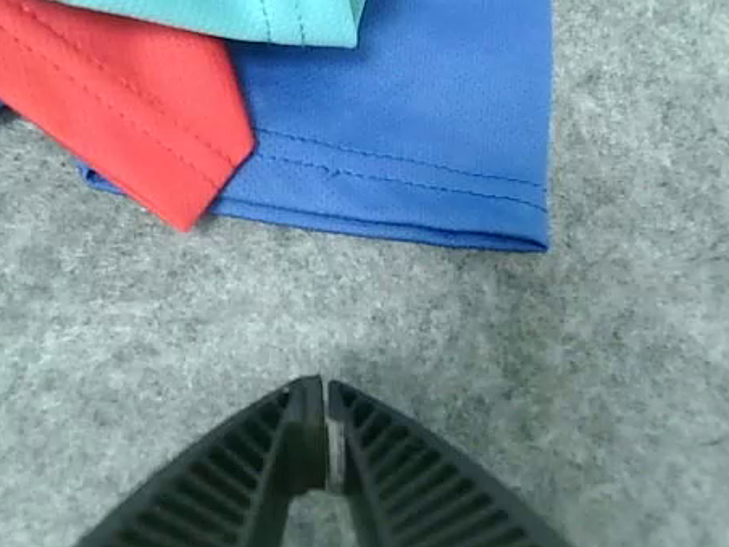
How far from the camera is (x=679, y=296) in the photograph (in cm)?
18.0

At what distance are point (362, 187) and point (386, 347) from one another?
0.036 m

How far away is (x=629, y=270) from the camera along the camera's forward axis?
0.587 ft

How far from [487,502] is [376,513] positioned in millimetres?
15

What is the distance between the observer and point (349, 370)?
0.520ft

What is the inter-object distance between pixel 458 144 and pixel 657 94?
0.062 meters

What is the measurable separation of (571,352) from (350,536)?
0.066m

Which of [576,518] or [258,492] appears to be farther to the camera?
[576,518]

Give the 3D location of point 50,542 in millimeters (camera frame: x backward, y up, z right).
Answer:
(-138, -51, -59)

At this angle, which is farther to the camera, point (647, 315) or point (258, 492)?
point (647, 315)

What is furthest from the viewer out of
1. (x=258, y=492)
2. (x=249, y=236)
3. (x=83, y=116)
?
(x=249, y=236)

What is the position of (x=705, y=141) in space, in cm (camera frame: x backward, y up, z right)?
(-19.3, 3.5, 9.0)

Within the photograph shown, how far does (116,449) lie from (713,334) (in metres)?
0.140

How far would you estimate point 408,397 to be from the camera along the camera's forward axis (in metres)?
0.160

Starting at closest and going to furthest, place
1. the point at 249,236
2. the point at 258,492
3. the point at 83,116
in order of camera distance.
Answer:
the point at 258,492
the point at 83,116
the point at 249,236

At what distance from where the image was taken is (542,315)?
6.74 inches

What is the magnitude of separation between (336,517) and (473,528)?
0.065 m

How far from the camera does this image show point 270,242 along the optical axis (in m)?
0.162

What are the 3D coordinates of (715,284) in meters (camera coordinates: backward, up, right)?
(-0.183, -0.003, 0.088)

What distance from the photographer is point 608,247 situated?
0.588 ft

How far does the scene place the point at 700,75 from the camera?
0.650 ft

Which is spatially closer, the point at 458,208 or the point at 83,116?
the point at 83,116

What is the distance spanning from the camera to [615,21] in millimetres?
196
